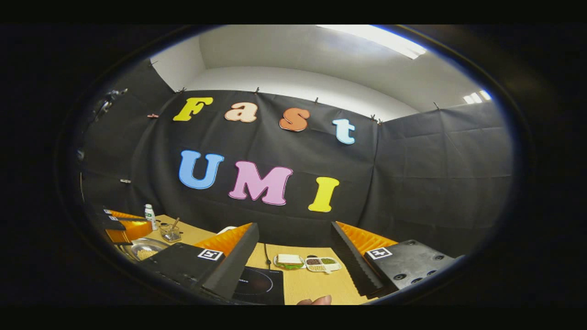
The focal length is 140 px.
<question>i need the depth for the surface at (228,105)
(in centimeters) Just the number.</question>
<answer>85.7</answer>
<question>distance camera the surface at (345,169)
(in centimeters) Just the number.</question>
<answer>91.8</answer>
<question>the depth at the surface at (325,134) (centimeters)? Just the number.</question>
<answer>92.5</answer>
<question>So how far away from us is the surface at (287,267) in this picture (centimeters)? Just the number.</question>
<answer>48.1</answer>
<question>depth of the surface at (239,151)
(in centimeters) Just the number.</question>
<answer>86.4</answer>
